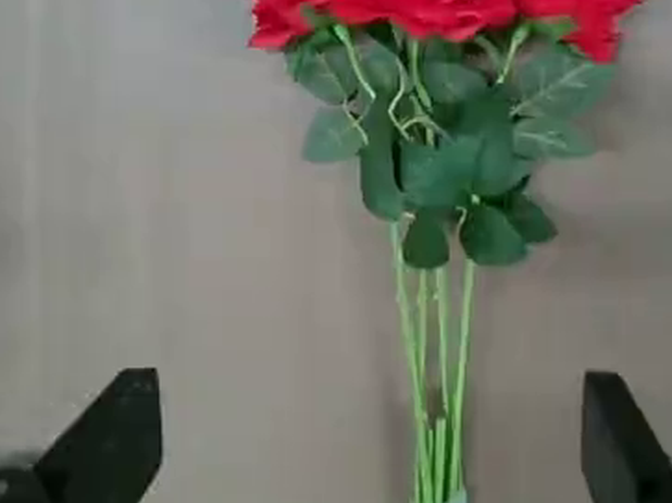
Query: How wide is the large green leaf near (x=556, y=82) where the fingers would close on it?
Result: About 0.038 metres
